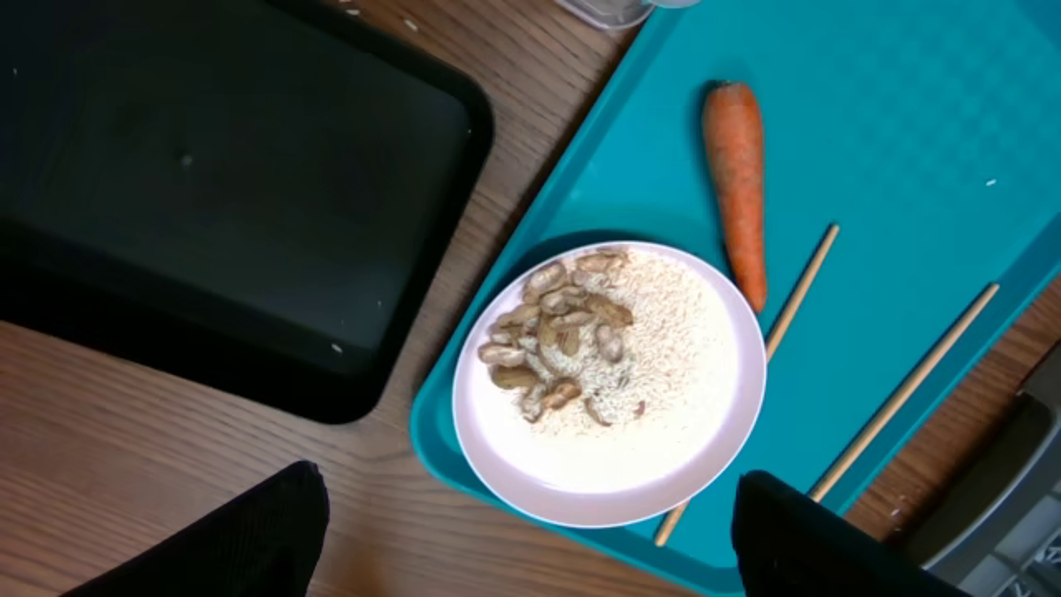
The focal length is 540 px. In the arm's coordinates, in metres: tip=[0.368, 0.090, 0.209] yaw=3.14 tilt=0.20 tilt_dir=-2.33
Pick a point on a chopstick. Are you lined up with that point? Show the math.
Chopstick: at (789, 309)
Spot straight below the gripper: (476, 243)
Offset right in the image ≈ 0.188 m
Offset up in the image ≈ -0.042 m
Image right, in the arm's axes = (cos(yaw), sin(yaw)) = (cos(3.14), sin(3.14)) = (-1.000, 0.002)
Image up, in the arm's axes = (-sin(yaw), cos(yaw)) = (-0.002, -1.000)
Move = offset right · image right + offset up · image up = 0.188 · (-1.000, 0.002) + (-0.042) · (-0.002, -1.000) = (-0.188, 0.042) m
Goal = tip + move = (0.368, 0.090) + (-0.188, 0.042) = (0.180, 0.132) m
Length of the move = √((-0.188)² + 0.042²) = 0.193 m
Lined up (within 0.02 m)? 0.193 ≥ 0.02, so no
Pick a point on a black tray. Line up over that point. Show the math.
Black tray: at (244, 148)
Spot straight below the gripper: (476, 243)
Offset right in the image ≈ -0.114 m
Offset up in the image ≈ 0.051 m
Image right, in the arm's axes = (cos(yaw), sin(yaw)) = (cos(3.14), sin(3.14)) = (-1.000, 0.002)
Image up, in the arm's axes = (-sin(yaw), cos(yaw)) = (-0.002, -1.000)
Move = offset right · image right + offset up · image up = -0.114 · (-1.000, 0.002) + 0.051 · (-0.002, -1.000) = (0.114, -0.051) m
Goal = tip + move = (0.368, 0.090) + (0.114, -0.051) = (0.482, 0.039) m
Length of the move = √(0.114² + (-0.051)²) = 0.125 m
Lined up before moving (within 0.02 m)? 0.125 ≥ 0.02, so no
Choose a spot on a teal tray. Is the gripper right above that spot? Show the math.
Teal tray: at (907, 85)
Spot straight below the gripper: (476, 243)
Offset right in the image ≈ 0.238 m
Offset up in the image ≈ 0.087 m
Image right, in the arm's axes = (cos(yaw), sin(yaw)) = (cos(3.14), sin(3.14)) = (-1.000, 0.002)
Image up, in the arm's axes = (-sin(yaw), cos(yaw)) = (-0.002, -1.000)
Move = offset right · image right + offset up · image up = 0.238 · (-1.000, 0.002) + 0.087 · (-0.002, -1.000) = (-0.238, -0.087) m
Goal = tip + move = (0.368, 0.090) + (-0.238, -0.087) = (0.130, 0.003) m
Length of the move = √((-0.238)² + (-0.087)²) = 0.253 m
Lined up (within 0.02 m)? 0.253 ≥ 0.02, so no
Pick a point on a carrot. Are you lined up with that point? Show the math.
Carrot: at (731, 106)
Spot straight below the gripper: (476, 243)
Offset right in the image ≈ 0.125 m
Offset up in the image ≈ 0.072 m
Image right, in the arm's axes = (cos(yaw), sin(yaw)) = (cos(3.14), sin(3.14)) = (-1.000, 0.002)
Image up, in the arm's axes = (-sin(yaw), cos(yaw)) = (-0.002, -1.000)
Move = offset right · image right + offset up · image up = 0.125 · (-1.000, 0.002) + 0.072 · (-0.002, -1.000) = (-0.125, -0.072) m
Goal = tip + move = (0.368, 0.090) + (-0.125, -0.072) = (0.243, 0.018) m
Length of the move = √((-0.125)² + (-0.072)²) = 0.144 m
Lined up (within 0.02 m)? 0.144 ≥ 0.02, so no
